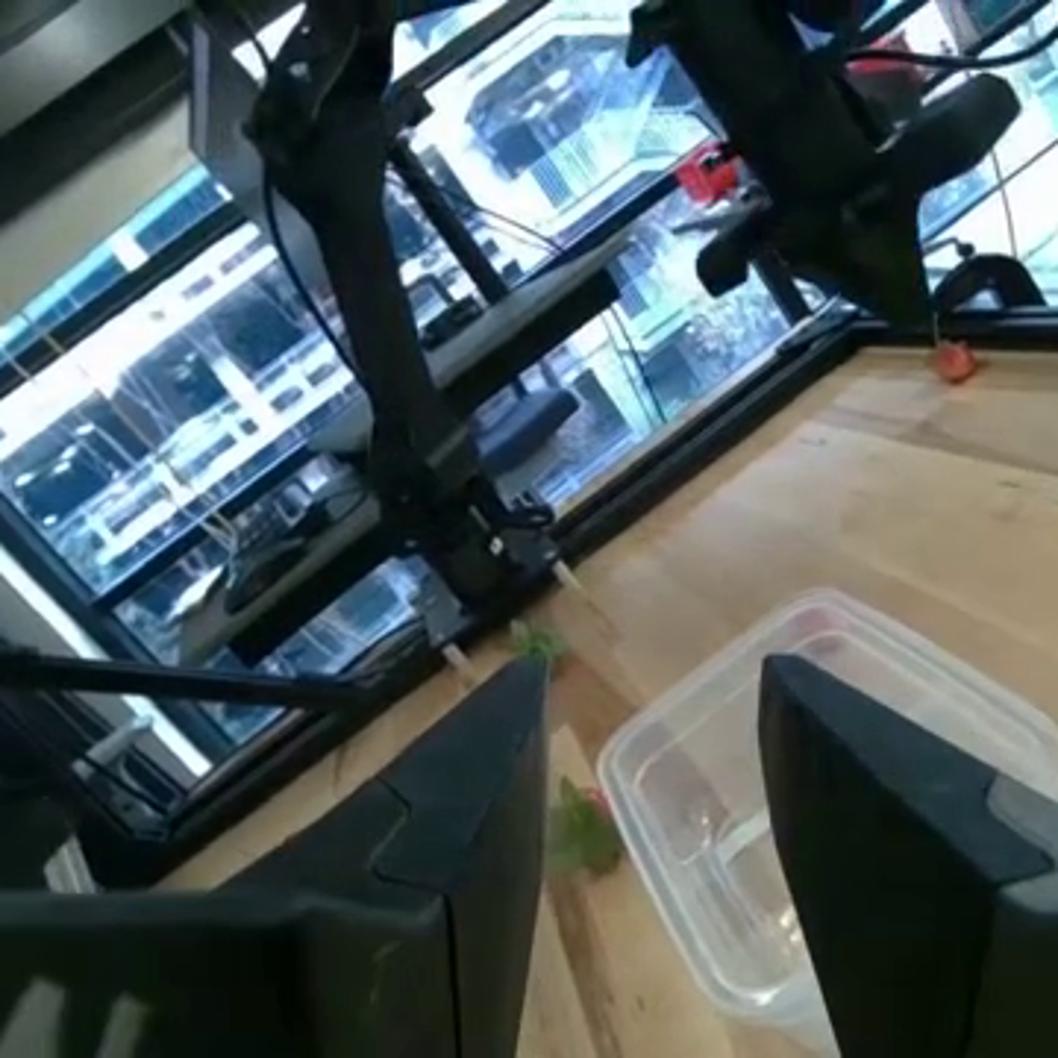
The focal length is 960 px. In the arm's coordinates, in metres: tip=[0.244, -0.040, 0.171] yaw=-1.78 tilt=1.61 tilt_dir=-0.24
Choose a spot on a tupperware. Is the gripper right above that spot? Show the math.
Tupperware: at (724, 797)
Going straight down, the gripper lands: below the image
Gap right in the image ≈ -0.060 m
Gap up in the image ≈ 0.265 m
Image right, in the arm's axes = (cos(yaw), sin(yaw)) = (cos(-1.78), sin(-1.78)) = (-0.208, -0.978)
Image up, in the arm's axes = (-sin(yaw), cos(yaw)) = (0.978, -0.208)
Move = gap right × image right + gap up × image up = -0.060 × (-0.208, -0.978) + 0.265 × (0.978, -0.208) = (0.272, 0.004) m
Target = tip + move = (0.244, -0.040) + (0.272, 0.004) = (0.516, -0.036) m
Length of the move = √(0.272² + 0.004²) = 0.272 m
Lined up (within 0.02 m)? 0.272 ≥ 0.02, so no
